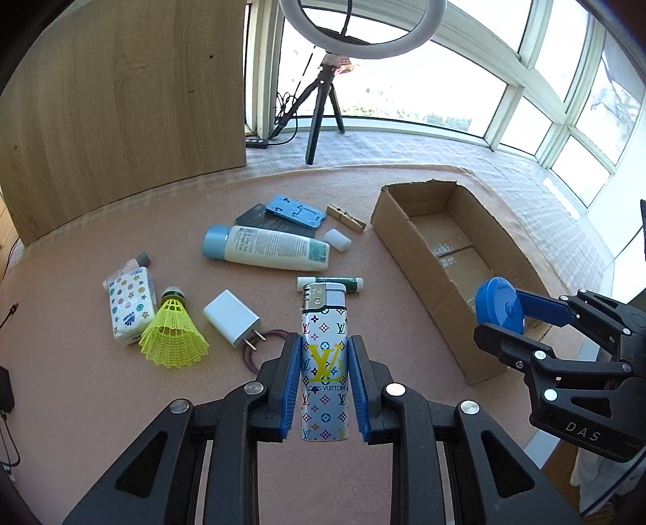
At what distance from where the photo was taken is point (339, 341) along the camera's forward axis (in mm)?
114

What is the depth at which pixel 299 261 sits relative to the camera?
26.5 cm

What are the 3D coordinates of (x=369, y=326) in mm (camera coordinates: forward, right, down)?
(253, 47, 53)

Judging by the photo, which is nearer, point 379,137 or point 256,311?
point 256,311

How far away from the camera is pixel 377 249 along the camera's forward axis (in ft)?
1.036

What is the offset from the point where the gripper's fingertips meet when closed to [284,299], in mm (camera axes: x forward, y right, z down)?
(126, -42, -10)

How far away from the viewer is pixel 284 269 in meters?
0.278

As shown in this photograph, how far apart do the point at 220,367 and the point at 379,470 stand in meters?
0.175

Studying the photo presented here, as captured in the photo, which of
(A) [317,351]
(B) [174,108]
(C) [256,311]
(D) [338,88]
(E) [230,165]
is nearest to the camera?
(A) [317,351]

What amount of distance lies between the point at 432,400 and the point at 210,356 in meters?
0.222

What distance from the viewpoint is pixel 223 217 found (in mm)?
312

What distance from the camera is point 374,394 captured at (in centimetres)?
7.5

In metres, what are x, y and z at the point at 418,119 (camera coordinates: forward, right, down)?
(0.622, 0.289, -0.483)

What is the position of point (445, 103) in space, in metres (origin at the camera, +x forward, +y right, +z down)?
(0.591, 0.389, -0.554)

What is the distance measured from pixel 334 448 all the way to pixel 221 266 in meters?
0.224

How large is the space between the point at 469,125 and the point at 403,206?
2.375 ft

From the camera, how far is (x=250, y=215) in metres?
0.318

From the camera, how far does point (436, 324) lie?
0.263 metres

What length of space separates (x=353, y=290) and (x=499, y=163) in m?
0.847

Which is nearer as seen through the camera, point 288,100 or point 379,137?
point 288,100

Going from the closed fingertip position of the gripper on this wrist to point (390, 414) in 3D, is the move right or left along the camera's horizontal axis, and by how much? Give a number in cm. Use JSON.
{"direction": "right", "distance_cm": 2.1}

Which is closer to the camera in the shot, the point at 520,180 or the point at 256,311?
the point at 256,311

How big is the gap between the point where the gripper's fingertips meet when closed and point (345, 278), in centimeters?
13.9

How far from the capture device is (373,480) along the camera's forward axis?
0.530 feet

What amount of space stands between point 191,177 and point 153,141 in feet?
0.326

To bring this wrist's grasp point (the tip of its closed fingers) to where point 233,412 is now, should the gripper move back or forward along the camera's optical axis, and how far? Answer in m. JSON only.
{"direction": "back", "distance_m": 0.068}

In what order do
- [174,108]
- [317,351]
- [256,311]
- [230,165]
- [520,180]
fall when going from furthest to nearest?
[520,180], [230,165], [174,108], [256,311], [317,351]
